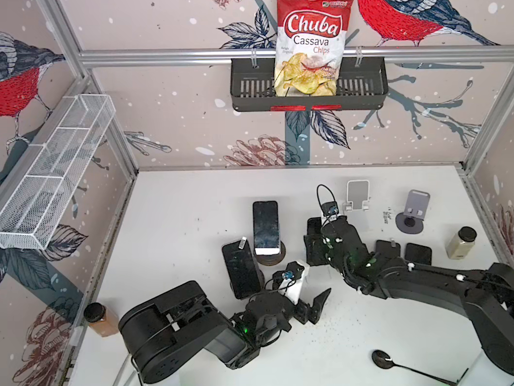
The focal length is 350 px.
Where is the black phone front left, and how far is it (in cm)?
(243, 272), 89.7 cm
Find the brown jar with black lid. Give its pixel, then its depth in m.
(94, 315), 0.800 m
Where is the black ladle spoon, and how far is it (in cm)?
(382, 359), 81.2 cm
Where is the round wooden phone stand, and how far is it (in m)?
(273, 259), 0.981 m
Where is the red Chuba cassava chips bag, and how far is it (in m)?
(311, 27), 0.844 m
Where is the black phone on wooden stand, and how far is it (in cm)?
(266, 214), 96.2 cm
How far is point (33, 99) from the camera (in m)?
0.82
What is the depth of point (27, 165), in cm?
73.8
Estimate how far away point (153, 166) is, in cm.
126.4
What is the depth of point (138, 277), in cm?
98.2
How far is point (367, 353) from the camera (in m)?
0.84
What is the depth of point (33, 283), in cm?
79.9
